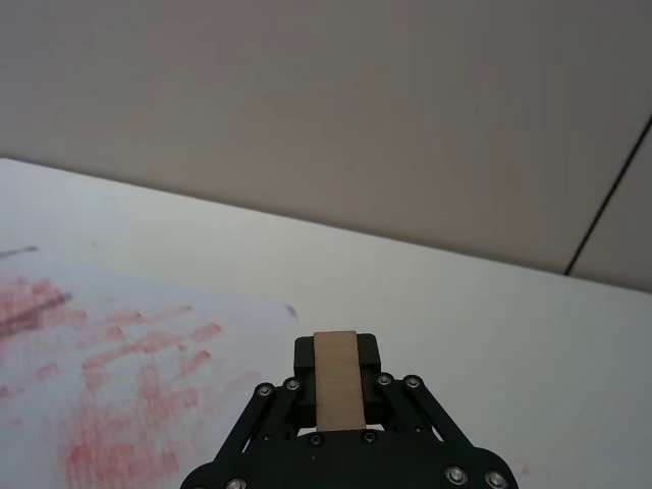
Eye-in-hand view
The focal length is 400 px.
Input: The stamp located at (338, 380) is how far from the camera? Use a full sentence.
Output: The camera is separated from the stamp located at (338, 380) by 14.9 cm.
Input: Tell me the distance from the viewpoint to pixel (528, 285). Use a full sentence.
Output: The range from the camera to pixel (528, 285) is 38.4 cm.
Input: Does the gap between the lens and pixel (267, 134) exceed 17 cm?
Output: yes
